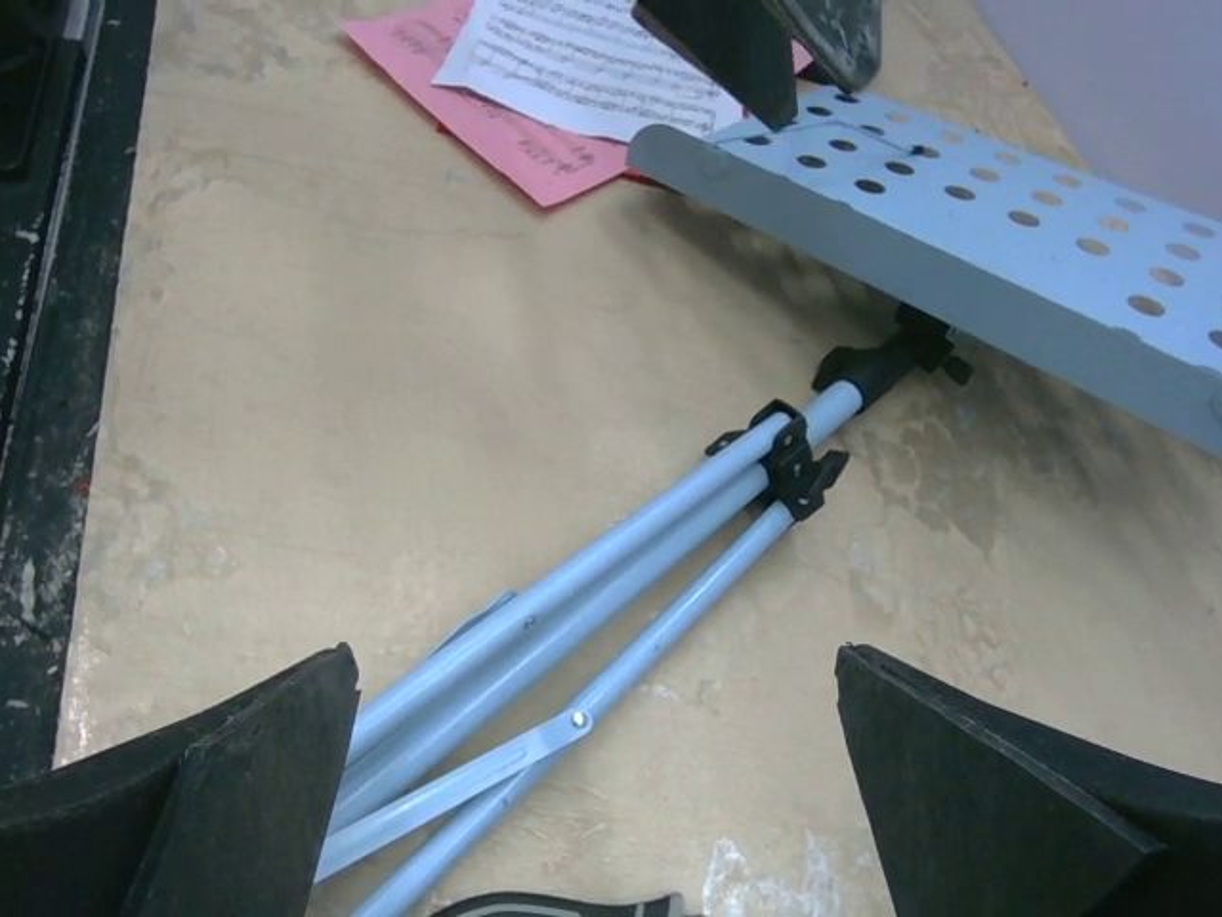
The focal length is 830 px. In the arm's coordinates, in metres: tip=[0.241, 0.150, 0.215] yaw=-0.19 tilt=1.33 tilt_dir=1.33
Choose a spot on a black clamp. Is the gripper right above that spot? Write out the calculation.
Black clamp: at (804, 476)
Where the gripper would land: (486, 858)
Error right in the picture ≈ 0.131 m
Error up in the picture ≈ 0.158 m
Picture right, in the arm's axes = (cos(yaw), sin(yaw)) = (cos(-0.19), sin(-0.19)) = (0.982, -0.189)
Picture up, in the arm's axes = (-sin(yaw), cos(yaw)) = (0.189, 0.982)
Move = error right · picture right + error up · picture up = 0.131 · (0.982, -0.189) + 0.158 · (0.189, 0.982) = (0.159, 0.130) m
Goal = tip + move = (0.241, 0.150) + (0.159, 0.130) = (0.400, 0.280) m
Length of the move = √(0.159² + 0.130²) = 0.205 m
Lined up (within 0.02 m)? 0.205 ≥ 0.02, so no
